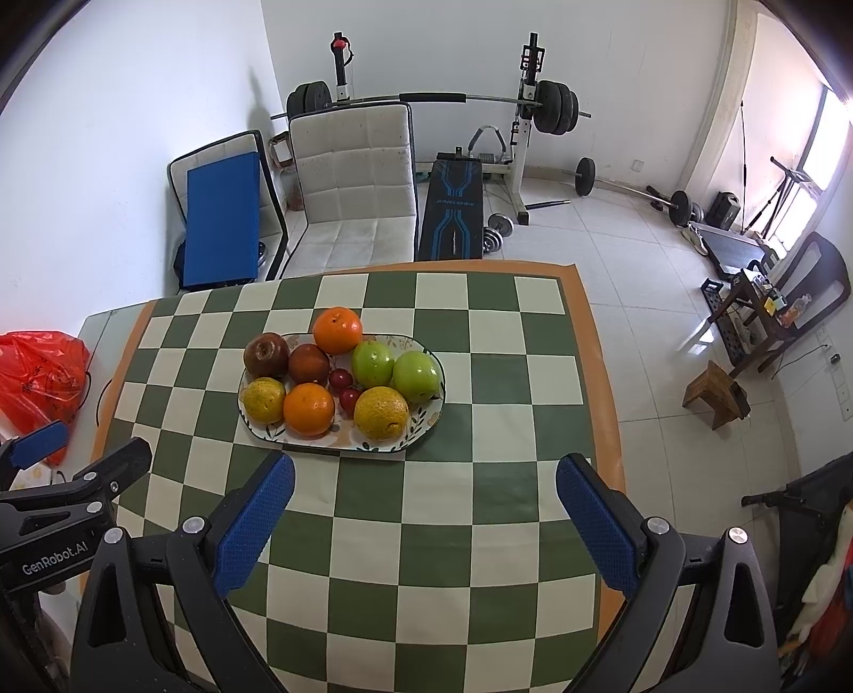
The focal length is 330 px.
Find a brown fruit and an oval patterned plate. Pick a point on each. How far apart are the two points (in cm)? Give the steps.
Brown fruit: at (309, 364), depth ≈ 38.7 cm
Oval patterned plate: at (341, 436), depth ≈ 38.4 cm
Offset in the image plane ≈ 9.7 cm
Depth offset = 38.7 - 38.4 = 0.3 cm
Distance = √(offset in the image plane² + depth offset²) = √(9.7² + 0.3²) = 9.7 cm
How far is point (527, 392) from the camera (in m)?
0.422
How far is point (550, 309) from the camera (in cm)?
49.0
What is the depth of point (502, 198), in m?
1.891
